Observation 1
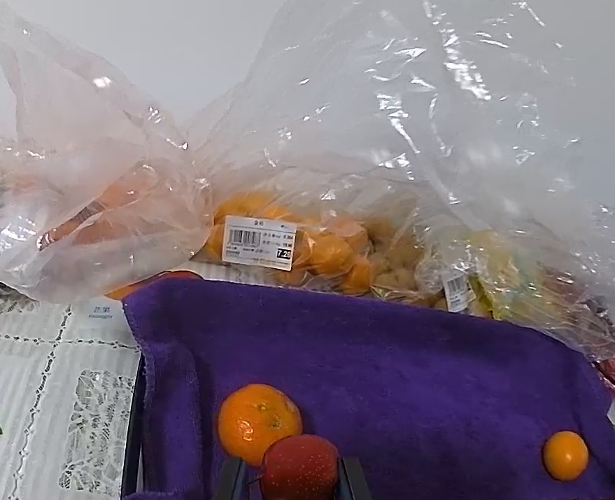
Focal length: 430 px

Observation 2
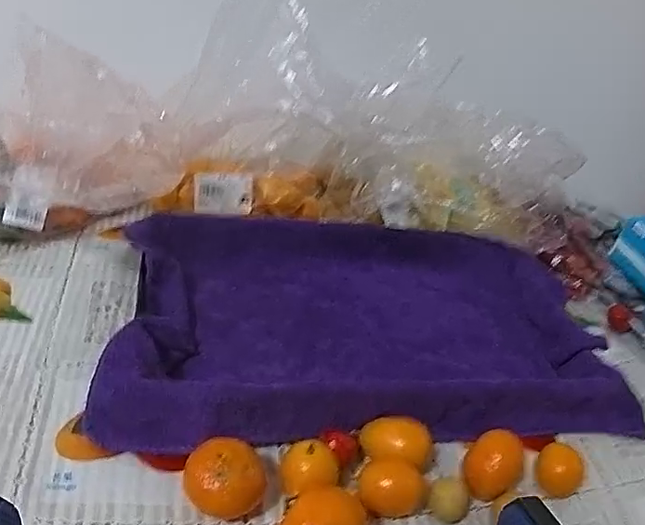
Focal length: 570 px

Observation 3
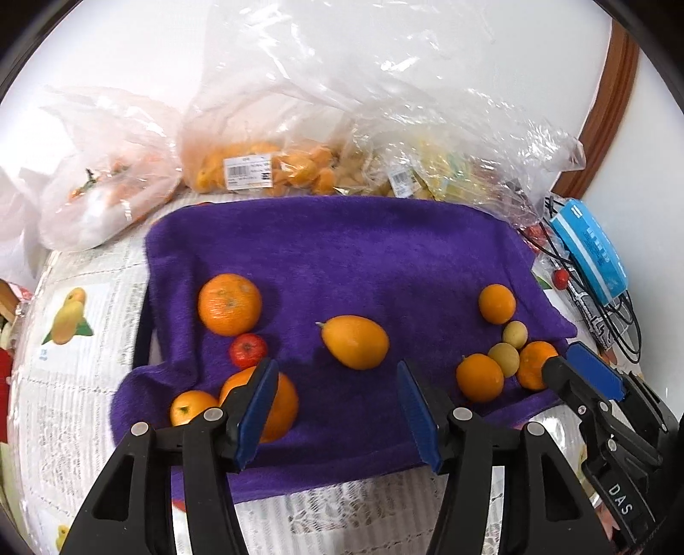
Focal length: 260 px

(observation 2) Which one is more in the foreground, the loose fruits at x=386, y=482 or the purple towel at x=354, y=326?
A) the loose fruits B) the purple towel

A) the loose fruits

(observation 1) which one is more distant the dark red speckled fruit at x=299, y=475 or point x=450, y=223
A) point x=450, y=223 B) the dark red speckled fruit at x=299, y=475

A) point x=450, y=223

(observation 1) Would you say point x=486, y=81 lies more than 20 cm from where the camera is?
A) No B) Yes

B) Yes

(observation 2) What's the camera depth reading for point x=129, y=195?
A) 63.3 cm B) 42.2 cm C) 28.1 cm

B) 42.2 cm

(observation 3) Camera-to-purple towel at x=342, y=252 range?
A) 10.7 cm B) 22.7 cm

B) 22.7 cm

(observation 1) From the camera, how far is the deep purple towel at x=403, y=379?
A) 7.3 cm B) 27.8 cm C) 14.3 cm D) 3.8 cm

B) 27.8 cm

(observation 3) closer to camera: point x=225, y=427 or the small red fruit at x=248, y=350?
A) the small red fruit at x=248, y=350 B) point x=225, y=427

B) point x=225, y=427

